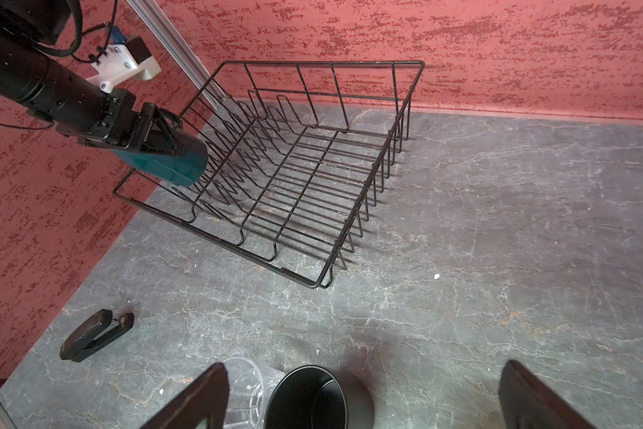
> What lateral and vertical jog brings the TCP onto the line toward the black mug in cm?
left 4.9, down 24.4
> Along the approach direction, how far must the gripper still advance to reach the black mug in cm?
13.8
